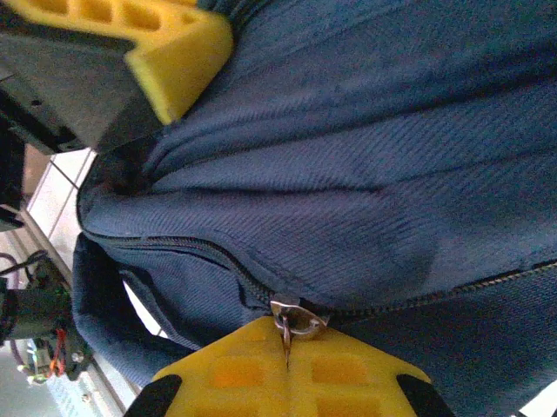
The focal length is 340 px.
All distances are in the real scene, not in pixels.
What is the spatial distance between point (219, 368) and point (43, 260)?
1.846 ft

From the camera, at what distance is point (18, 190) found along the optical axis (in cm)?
12.5

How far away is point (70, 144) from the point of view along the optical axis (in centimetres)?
13.5

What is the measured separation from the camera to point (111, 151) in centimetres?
14.3

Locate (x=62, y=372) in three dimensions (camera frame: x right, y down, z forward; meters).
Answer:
(-0.276, 0.205, 0.435)

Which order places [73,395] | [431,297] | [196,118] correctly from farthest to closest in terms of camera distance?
1. [73,395]
2. [196,118]
3. [431,297]

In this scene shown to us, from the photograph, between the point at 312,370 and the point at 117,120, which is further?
the point at 117,120

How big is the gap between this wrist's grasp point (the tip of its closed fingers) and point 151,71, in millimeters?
86

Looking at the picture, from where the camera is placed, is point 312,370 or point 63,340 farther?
point 63,340

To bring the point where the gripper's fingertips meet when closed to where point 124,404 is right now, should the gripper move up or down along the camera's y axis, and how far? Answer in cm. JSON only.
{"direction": "down", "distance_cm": 18.0}

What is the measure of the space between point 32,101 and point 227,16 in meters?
0.069

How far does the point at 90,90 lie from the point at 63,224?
510mm

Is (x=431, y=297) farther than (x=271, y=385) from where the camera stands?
Yes

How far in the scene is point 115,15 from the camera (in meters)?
0.098

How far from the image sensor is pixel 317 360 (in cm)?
7.0

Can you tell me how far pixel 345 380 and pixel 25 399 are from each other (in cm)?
60.3

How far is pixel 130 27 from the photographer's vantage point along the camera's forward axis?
98 mm

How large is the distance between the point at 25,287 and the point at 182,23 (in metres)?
0.591

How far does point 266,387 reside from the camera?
0.198ft

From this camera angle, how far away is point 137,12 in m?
0.103

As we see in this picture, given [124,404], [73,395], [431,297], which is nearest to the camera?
[431,297]

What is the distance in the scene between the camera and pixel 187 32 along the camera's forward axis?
10.4cm

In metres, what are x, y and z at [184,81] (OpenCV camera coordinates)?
(-0.031, -0.043, 0.112)

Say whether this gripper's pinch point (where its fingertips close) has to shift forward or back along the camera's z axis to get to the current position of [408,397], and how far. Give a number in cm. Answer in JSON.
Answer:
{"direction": "back", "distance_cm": 3.7}

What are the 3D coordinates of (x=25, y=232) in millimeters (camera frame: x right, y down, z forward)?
(-434, 35, 584)

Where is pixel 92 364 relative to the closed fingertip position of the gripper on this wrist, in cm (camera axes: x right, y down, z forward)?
(-23.2, 15.5, 32.9)
